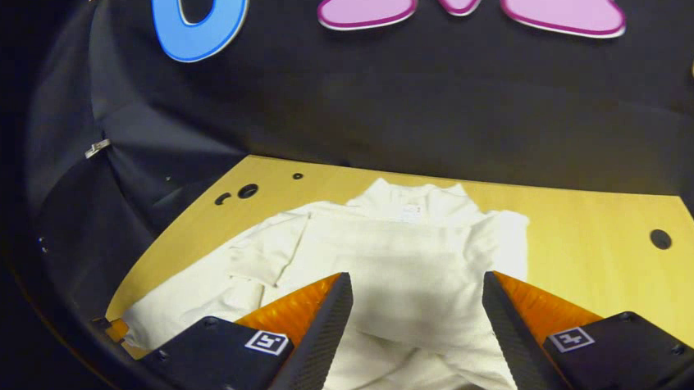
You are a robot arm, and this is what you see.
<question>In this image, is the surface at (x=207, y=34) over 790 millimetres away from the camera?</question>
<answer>no</answer>
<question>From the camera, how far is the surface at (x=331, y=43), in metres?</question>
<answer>0.292 metres</answer>
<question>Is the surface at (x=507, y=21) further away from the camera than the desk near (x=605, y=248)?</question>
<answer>no</answer>
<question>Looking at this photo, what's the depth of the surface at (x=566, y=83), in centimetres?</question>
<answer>21.3 centimetres</answer>
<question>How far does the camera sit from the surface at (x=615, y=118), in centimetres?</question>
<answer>20.8 centimetres</answer>
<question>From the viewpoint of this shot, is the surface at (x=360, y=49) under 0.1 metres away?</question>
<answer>no</answer>
